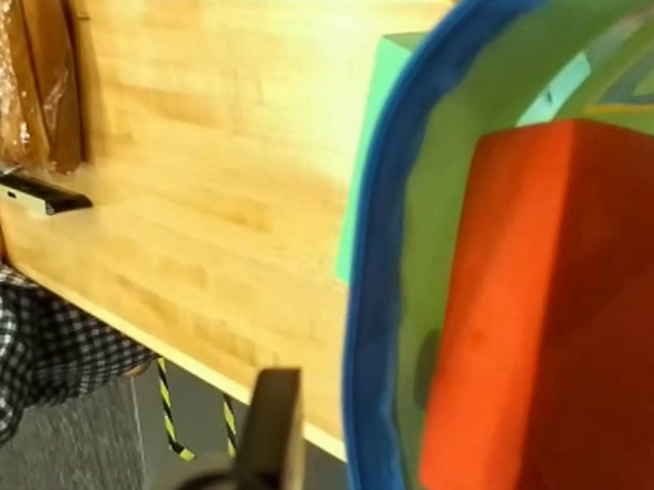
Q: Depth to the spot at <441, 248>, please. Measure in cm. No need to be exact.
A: 17 centimetres
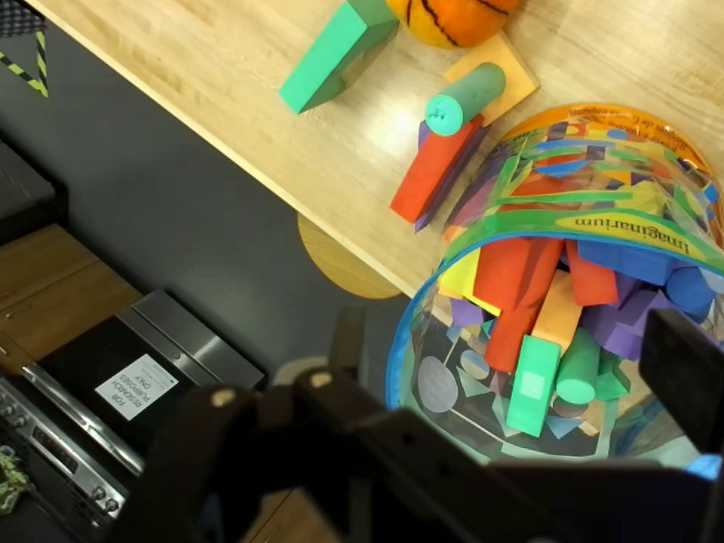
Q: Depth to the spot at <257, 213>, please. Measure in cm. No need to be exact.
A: 235 centimetres
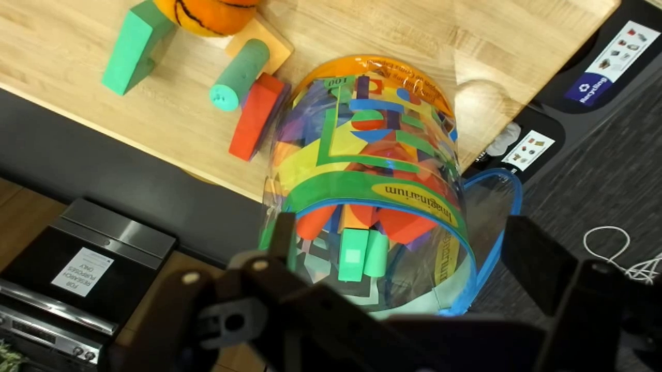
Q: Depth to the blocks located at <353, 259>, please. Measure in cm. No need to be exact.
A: 59 centimetres
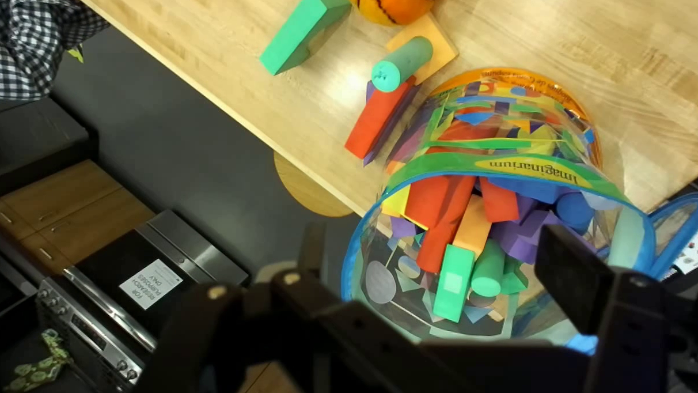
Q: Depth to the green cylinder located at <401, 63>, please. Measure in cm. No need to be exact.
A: 50 centimetres
